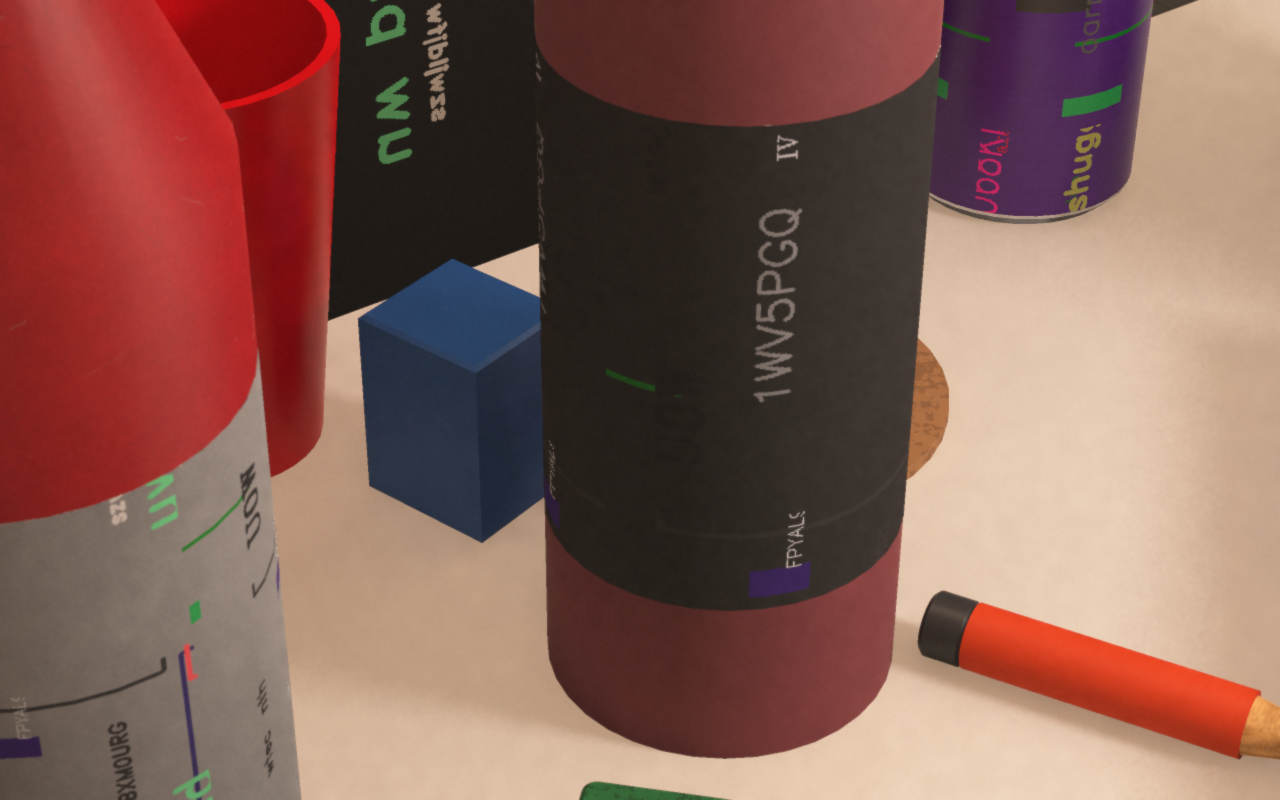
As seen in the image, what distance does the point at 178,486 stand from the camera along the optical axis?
0.376m

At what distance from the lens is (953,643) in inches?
21.99

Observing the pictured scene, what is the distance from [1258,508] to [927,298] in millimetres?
115

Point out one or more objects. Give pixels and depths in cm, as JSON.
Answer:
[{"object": "block", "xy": [455, 398], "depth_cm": 58.2}]

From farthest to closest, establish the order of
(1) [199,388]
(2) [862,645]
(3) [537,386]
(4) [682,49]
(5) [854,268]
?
(3) [537,386]
(2) [862,645]
(5) [854,268]
(4) [682,49]
(1) [199,388]

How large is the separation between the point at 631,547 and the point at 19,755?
0.160 meters

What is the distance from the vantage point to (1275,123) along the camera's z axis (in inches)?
30.20

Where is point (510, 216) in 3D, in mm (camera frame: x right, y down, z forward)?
(-56, -79, 1118)

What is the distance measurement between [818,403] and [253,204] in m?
0.147

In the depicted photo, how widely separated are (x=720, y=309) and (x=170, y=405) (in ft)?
0.455

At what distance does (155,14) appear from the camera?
1.192 ft

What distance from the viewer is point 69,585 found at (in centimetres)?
37.2

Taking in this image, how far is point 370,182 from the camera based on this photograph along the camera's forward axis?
1063 mm

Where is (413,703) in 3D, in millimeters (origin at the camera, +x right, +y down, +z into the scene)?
(-48, 65, 557)

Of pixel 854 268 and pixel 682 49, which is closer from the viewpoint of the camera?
pixel 682 49

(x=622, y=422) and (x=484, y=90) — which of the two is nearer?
(x=622, y=422)

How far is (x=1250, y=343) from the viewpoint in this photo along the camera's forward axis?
67.2cm

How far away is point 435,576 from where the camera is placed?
59.2 centimetres
